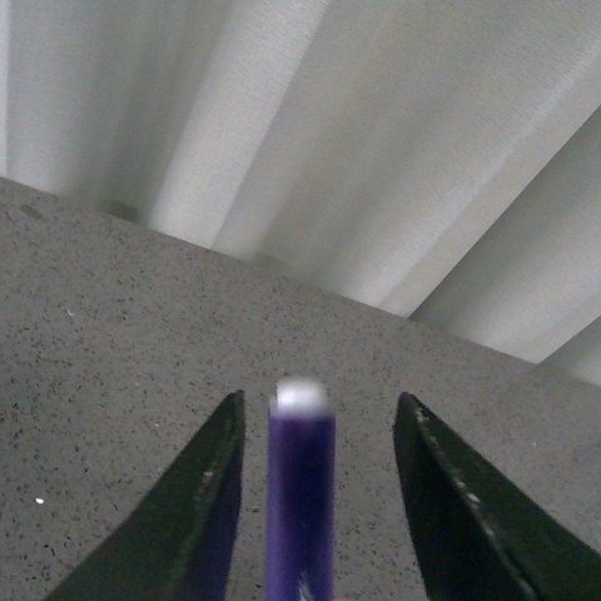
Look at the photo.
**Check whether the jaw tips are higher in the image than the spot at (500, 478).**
yes

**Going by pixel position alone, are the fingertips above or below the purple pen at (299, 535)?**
above

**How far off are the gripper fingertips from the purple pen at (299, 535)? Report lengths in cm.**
2.5

